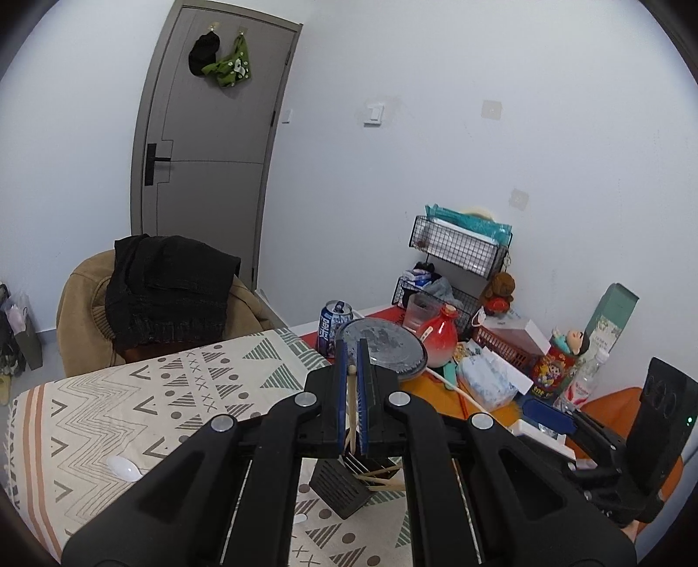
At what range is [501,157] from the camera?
2.123ft

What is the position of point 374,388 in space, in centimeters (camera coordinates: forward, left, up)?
(8.7, -0.9, -3.8)

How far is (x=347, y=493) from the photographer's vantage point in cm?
22.9

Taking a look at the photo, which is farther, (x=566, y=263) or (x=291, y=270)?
(x=291, y=270)

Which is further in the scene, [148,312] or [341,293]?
[341,293]

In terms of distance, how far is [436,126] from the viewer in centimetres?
78.1

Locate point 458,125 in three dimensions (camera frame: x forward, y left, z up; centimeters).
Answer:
(72.2, -36.0, 50.5)

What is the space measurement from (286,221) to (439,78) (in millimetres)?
1127

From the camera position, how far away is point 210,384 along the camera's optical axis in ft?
1.299

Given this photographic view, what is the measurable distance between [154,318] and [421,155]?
36.35 inches

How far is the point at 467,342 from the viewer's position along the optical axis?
2.245ft

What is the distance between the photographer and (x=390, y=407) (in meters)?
0.075

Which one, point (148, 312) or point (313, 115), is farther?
point (313, 115)

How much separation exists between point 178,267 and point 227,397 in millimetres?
296

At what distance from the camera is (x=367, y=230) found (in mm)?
1087

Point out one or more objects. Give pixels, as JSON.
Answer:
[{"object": "thin wooden chopstick", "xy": [351, 410]}, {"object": "woven patterned cloth", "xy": [131, 401]}]

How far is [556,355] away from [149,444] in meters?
0.814

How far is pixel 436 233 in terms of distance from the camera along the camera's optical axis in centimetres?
69.7
